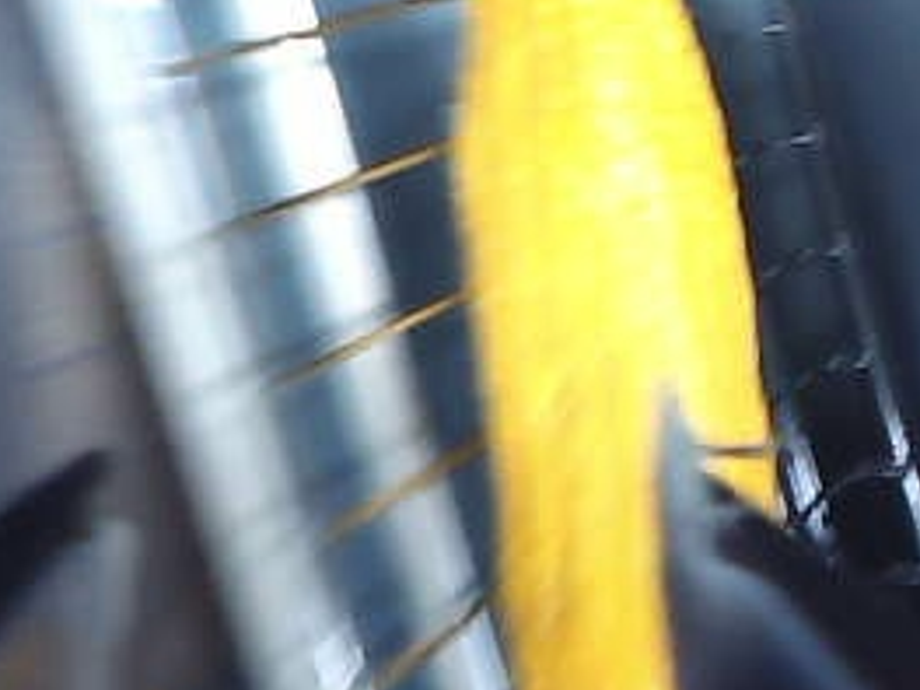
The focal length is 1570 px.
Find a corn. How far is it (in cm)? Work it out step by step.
Pixel: (606, 264)
Endpoints: (482, 369), (754, 343)
Apparent size = √((754 - 482)² + (369 - 343)²) = 273 px
True size ≈ 4.1 cm
Depth = focal length · true size / apparent size = 1570 · 4.1 / 273 = 23.6 cm
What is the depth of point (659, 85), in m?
0.234
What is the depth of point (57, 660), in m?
0.098
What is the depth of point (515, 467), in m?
0.241
